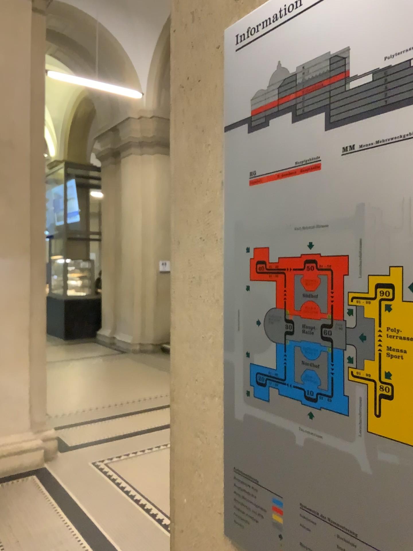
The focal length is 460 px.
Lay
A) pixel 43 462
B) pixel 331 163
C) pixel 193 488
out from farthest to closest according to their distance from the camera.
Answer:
pixel 43 462
pixel 193 488
pixel 331 163

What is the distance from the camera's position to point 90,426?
4.68 meters

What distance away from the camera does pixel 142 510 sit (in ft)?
10.4

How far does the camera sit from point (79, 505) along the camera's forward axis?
10.5 feet

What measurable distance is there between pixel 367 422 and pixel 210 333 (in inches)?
14.2

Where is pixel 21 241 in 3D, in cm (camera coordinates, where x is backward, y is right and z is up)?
(-385, -153, 24)

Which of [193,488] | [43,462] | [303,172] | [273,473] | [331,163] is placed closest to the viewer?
[331,163]

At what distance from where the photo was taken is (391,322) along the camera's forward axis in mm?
557

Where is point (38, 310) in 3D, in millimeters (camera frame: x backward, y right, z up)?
(-4008, -1446, -350)

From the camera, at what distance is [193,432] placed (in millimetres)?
928

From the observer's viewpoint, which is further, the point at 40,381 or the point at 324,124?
the point at 40,381

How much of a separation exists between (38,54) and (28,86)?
1.17 ft

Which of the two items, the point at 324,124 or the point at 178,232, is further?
the point at 178,232

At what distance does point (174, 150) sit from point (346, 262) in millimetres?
520

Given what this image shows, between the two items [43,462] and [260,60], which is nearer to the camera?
[260,60]

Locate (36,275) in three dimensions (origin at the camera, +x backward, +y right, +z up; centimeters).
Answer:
(-398, -146, -5)

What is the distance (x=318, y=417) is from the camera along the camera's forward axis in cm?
65

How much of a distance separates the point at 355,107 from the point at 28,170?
12.3 feet

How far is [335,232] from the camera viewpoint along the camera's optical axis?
2.06 feet

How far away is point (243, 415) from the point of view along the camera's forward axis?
30.9 inches

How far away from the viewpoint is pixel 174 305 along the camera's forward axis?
0.98m

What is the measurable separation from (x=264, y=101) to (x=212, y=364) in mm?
475

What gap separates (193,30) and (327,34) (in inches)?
14.8
